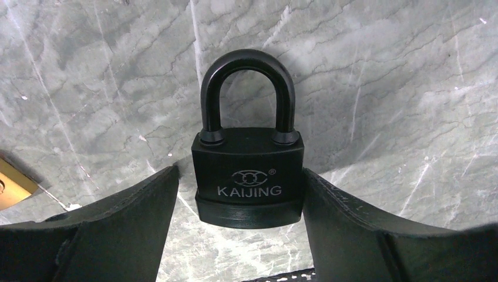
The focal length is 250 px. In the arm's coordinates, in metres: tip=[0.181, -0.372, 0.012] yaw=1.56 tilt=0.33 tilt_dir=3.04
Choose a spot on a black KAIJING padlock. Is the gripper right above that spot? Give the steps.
Black KAIJING padlock: pixel (248, 158)
Spot straight below the gripper: (237, 172)
Offset right in the picture ≈ 0.005 m
Offset up in the picture ≈ 0.027 m
Picture right, in the arm's axes = (cos(yaw), sin(yaw)) = (cos(1.56), sin(1.56)) = (0.011, 1.000)
Picture up, in the arm's axes = (-sin(yaw), cos(yaw)) = (-1.000, 0.011)
Move = offset right × picture right + offset up × picture up = 0.005 × (0.011, 1.000) + 0.027 × (-1.000, 0.011) = (-0.027, 0.005) m
New position = tip + move = (0.181, -0.372) + (-0.027, 0.005) = (0.154, -0.367) m
Length of the move = √((-0.027)² + 0.005²) = 0.027 m
Lined up (within 0.02 m)? 0.027 ≥ 0.02, so no
